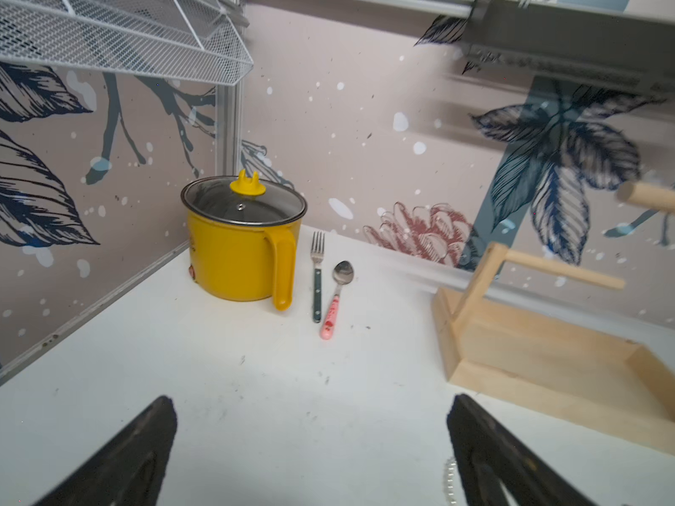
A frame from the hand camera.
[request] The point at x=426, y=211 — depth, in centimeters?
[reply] Its depth is about 63.1 cm.
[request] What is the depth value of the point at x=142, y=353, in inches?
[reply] Its depth is about 11.5 in.
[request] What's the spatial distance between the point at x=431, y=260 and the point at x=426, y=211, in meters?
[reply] My estimate is 0.108 m.
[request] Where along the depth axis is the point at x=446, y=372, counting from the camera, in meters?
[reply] The depth is 0.374 m.
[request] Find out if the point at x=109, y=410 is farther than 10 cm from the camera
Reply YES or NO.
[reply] YES
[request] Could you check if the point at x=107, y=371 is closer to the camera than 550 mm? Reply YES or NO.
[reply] YES
